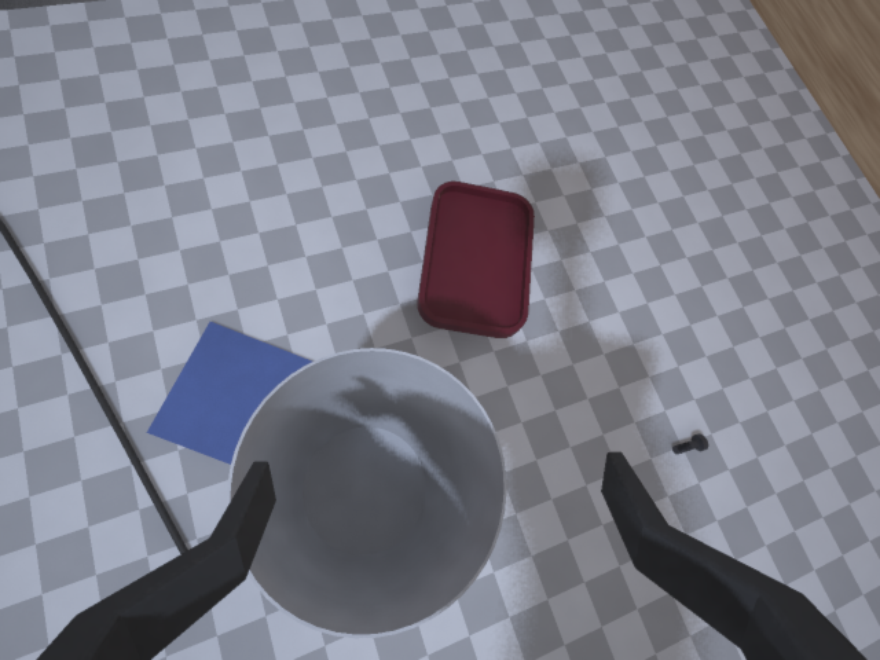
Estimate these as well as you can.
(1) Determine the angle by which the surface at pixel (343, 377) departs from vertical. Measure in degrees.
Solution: 2 deg
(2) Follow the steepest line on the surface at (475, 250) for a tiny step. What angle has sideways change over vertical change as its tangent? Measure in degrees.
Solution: 90 deg
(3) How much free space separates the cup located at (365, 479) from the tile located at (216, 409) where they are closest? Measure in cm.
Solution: 1.8 centimeters
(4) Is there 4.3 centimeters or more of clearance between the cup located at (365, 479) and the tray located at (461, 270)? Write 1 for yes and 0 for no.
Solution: 1
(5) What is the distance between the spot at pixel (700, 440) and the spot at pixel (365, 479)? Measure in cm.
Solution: 22.1 centimeters
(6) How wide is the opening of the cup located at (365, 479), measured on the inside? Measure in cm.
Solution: 9.5 centimeters
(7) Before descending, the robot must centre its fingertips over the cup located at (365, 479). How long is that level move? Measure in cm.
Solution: 1.7 centimeters
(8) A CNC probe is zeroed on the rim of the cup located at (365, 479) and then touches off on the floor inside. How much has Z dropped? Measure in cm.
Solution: 12.6 centimeters
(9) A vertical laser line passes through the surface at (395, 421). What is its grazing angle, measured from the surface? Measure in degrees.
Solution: 11 deg
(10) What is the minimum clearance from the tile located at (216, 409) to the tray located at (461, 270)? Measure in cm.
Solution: 7.3 centimeters
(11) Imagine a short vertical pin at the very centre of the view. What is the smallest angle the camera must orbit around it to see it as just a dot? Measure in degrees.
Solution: 21 deg
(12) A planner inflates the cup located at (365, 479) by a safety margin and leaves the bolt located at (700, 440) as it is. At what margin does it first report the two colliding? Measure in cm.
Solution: 16.2 centimeters
